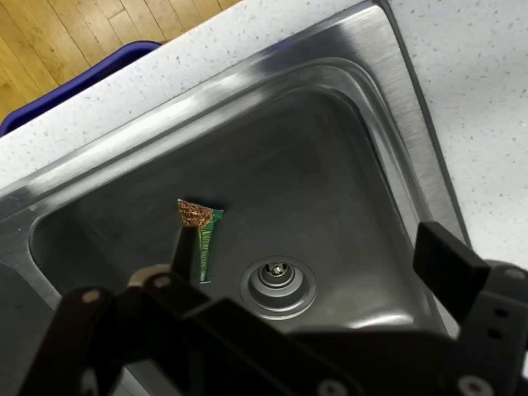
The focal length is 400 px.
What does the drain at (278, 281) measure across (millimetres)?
I'd put it at 112 millimetres.
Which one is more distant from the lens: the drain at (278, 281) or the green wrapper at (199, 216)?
I'd go with the drain.
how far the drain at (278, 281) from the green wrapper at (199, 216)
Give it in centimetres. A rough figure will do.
Straight line: 17 centimetres.
